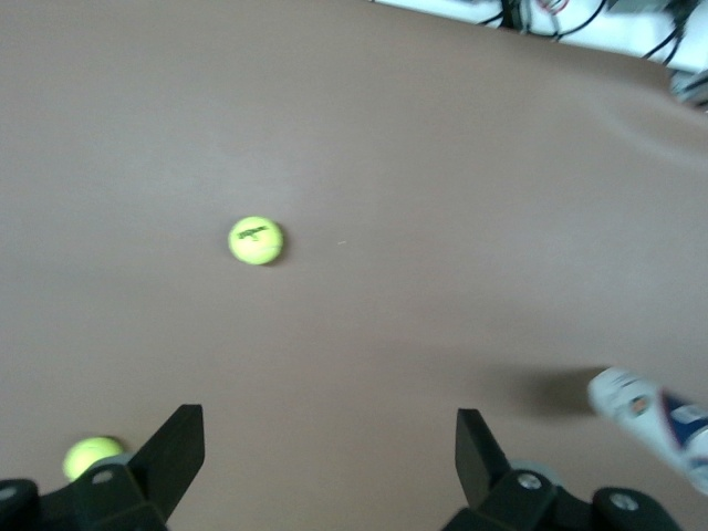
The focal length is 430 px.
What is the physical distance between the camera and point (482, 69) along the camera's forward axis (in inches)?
24.70

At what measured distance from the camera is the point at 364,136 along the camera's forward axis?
2.092 feet

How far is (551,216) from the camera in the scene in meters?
0.636

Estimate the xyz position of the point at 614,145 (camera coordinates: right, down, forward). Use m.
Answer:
(0.380, -0.184, 0.628)

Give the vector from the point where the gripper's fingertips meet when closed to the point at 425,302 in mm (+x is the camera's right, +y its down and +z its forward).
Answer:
(113, -14, 484)

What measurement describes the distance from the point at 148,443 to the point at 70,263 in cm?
66.5

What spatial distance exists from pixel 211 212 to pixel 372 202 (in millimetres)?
244

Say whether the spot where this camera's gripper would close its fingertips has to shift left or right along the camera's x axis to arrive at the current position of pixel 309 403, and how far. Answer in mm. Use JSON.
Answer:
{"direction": "left", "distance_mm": 64}

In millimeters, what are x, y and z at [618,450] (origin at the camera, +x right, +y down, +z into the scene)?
(402, 277, 652)

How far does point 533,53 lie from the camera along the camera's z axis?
2.048 feet

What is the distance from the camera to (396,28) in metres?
0.628

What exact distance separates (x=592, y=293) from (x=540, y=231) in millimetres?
123

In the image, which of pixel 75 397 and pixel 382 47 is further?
pixel 75 397

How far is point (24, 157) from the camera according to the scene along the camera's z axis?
65.4 cm

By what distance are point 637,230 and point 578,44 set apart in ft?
0.940

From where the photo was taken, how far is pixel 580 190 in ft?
2.077

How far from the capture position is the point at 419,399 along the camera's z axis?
0.656 meters

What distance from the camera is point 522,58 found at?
24.61 inches

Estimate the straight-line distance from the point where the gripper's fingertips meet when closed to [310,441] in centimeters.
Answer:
54.4

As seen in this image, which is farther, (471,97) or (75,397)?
(75,397)

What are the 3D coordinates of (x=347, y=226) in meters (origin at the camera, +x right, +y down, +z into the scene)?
(-0.014, -0.066, 0.645)

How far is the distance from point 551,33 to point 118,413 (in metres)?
0.866

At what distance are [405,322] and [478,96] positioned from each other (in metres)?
0.352

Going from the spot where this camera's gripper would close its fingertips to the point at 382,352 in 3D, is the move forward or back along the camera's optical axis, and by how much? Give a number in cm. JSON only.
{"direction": "forward", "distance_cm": 49.0}
